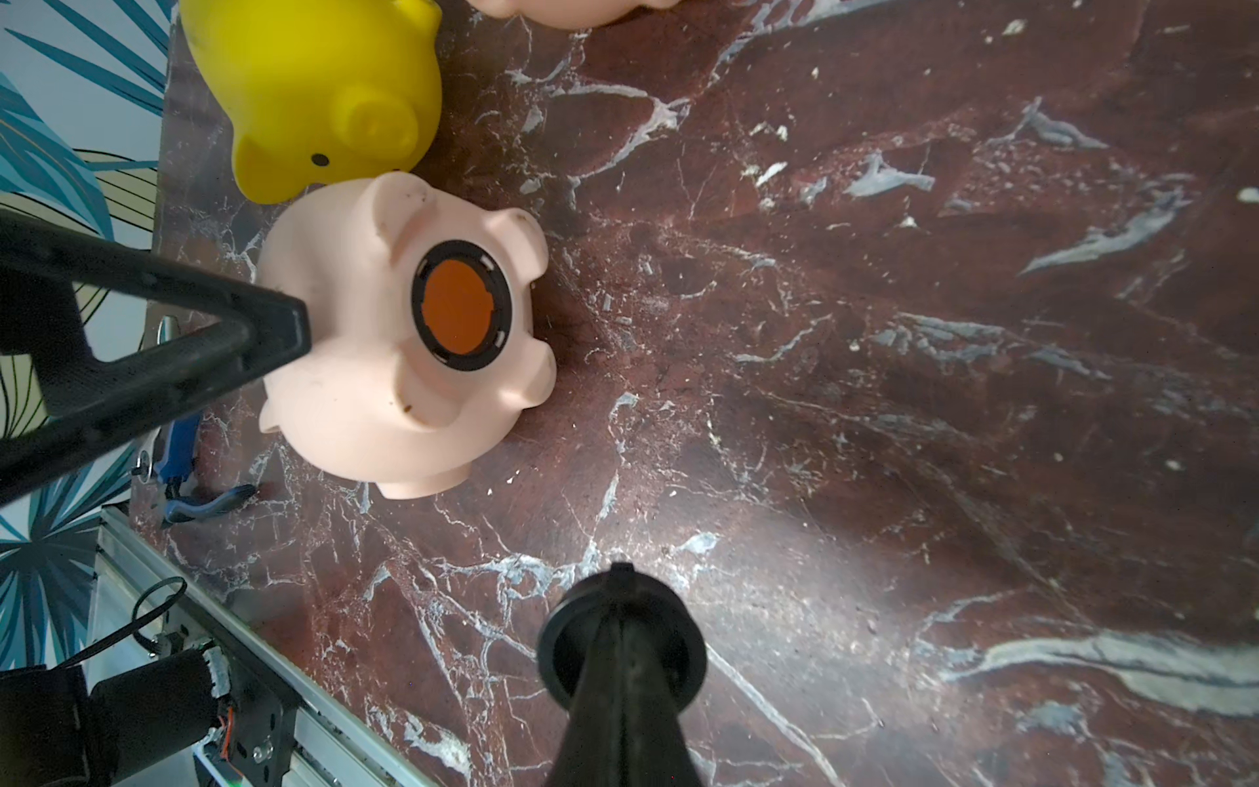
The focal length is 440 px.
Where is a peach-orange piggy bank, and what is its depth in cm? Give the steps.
Pixel: (408, 269)
Endpoints: (406, 173), (408, 498)
Size in the image = √((408 - 406)² + (498 - 173)²) = 325 px
Real size ≈ 11.8 cm
Distance = focal length × real size / size in the image = 440 × 11.8 / 325 = 16.0 cm
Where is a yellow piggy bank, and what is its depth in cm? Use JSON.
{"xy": [320, 75], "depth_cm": 18.8}
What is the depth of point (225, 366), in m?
0.12
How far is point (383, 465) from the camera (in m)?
0.16
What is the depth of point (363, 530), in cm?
28.4
